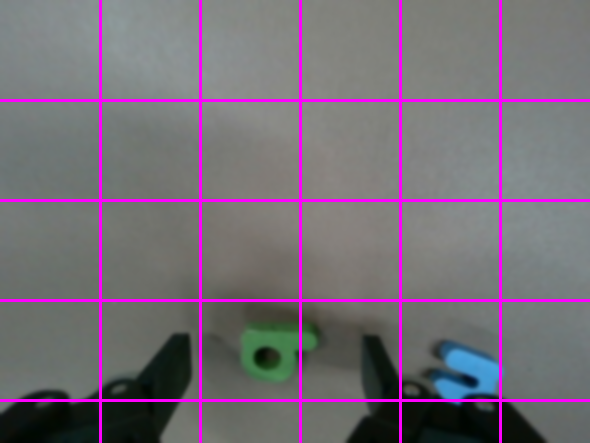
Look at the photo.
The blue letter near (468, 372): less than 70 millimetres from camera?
no
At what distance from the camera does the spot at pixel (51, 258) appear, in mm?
Close to 156 millimetres.
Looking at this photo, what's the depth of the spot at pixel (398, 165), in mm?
Looks like 140 millimetres.
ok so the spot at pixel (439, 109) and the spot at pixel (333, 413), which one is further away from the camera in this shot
I think the spot at pixel (333, 413).
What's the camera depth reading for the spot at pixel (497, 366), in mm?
142 millimetres or so.
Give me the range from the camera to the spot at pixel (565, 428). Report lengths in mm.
Estimated at 152 millimetres.
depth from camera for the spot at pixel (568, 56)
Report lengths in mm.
I'd estimate 130 millimetres.
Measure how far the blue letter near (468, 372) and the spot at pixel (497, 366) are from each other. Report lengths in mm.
Roughly 11 millimetres.
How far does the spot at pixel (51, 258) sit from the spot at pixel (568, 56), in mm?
They're about 222 millimetres apart.
